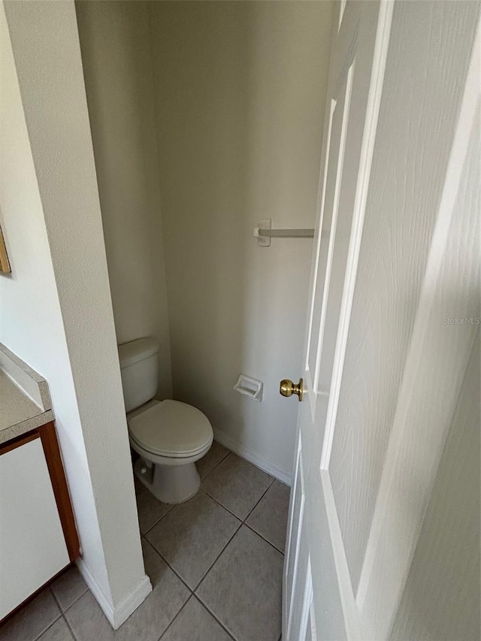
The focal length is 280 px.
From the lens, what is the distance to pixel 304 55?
3.68 feet

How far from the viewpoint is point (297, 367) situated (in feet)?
4.85

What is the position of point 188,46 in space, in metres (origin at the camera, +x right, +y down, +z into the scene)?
(-0.26, -1.34, 1.39)

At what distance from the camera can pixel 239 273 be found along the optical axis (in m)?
1.55

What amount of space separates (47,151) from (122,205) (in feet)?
3.20

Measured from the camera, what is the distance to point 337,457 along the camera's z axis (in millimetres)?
428

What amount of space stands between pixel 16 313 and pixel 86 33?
1298 millimetres

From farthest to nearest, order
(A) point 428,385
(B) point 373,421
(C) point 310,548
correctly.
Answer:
(C) point 310,548
(B) point 373,421
(A) point 428,385

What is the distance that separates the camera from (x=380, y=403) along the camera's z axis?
0.28 meters

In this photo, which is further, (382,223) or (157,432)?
(157,432)

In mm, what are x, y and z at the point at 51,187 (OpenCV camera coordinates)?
(-432, -304, 651)

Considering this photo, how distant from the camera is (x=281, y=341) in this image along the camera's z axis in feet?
4.91

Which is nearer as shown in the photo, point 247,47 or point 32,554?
point 32,554

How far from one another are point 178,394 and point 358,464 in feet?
6.20

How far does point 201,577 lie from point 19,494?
2.72 ft

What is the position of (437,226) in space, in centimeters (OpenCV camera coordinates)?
(14, -7, 20)

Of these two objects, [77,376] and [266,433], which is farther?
[266,433]

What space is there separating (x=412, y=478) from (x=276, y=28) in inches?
63.1

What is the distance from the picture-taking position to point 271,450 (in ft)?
5.61

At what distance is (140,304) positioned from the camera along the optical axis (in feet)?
5.76

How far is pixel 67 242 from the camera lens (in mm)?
697

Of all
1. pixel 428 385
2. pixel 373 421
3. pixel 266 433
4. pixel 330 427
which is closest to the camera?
pixel 428 385

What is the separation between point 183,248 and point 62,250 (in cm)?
108
